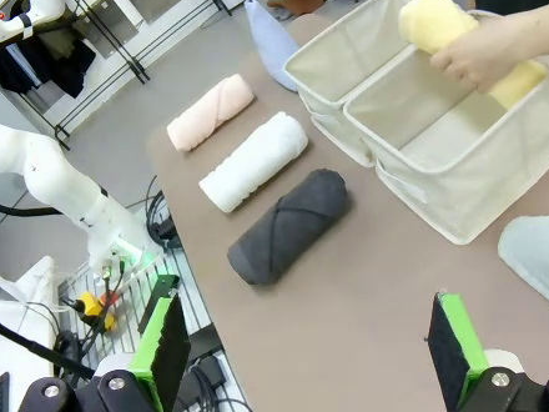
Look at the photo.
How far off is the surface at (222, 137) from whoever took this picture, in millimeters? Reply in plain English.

From where the picture was taken, the surface at (222, 137) is about 1024 mm away.

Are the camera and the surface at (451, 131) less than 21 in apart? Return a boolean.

False

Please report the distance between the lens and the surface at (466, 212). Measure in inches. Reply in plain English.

The camera sees the surface at (466, 212) at a depth of 20.3 in.

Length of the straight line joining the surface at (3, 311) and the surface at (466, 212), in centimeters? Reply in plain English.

As the crow flies, the surface at (3, 311) to the surface at (466, 212) is 135.0 cm.

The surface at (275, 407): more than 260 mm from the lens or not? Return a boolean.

True

